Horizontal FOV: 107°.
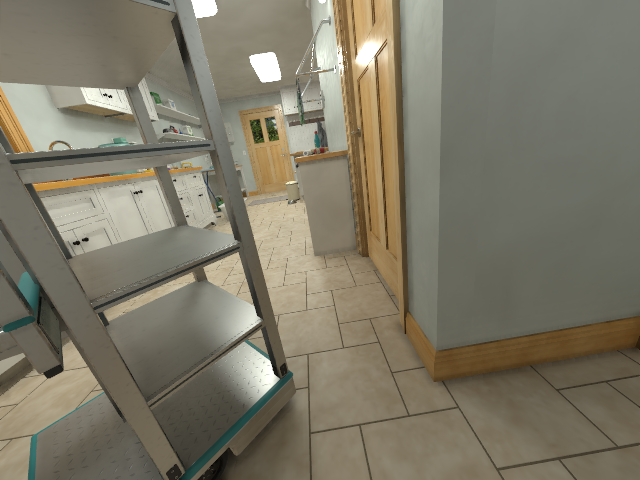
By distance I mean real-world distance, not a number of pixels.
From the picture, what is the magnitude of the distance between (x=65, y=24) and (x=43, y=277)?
0.484 metres

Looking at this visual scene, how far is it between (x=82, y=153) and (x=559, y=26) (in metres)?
1.020

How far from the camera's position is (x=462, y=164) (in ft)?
2.083

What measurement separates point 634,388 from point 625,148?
746 mm

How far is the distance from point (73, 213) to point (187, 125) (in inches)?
162.37

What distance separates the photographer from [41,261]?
383 mm

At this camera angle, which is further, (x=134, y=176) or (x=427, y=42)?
(x=134, y=176)

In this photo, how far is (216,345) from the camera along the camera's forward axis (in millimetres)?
659

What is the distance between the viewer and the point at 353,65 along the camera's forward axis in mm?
1455

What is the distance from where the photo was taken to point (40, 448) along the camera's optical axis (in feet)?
2.369

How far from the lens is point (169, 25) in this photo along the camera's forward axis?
1.687 feet

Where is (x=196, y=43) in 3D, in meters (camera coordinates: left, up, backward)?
(0.264, 0.419, -0.509)

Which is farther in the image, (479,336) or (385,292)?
(385,292)

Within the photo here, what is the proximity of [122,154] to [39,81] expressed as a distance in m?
0.553

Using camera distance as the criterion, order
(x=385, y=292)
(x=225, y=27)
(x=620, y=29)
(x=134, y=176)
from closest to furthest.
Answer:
(x=620, y=29) < (x=385, y=292) < (x=134, y=176) < (x=225, y=27)

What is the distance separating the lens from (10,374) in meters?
1.236

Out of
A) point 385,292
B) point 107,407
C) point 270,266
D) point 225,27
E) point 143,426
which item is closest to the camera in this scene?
point 143,426

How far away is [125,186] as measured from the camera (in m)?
2.107

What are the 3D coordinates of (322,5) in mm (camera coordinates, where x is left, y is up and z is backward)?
(-20, 1893, -1926)

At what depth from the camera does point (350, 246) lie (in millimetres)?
2098

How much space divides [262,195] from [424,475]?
6.438 meters

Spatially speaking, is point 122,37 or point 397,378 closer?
point 122,37

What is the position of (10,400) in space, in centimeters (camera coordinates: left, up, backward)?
(142.4, -73.8, -109.8)
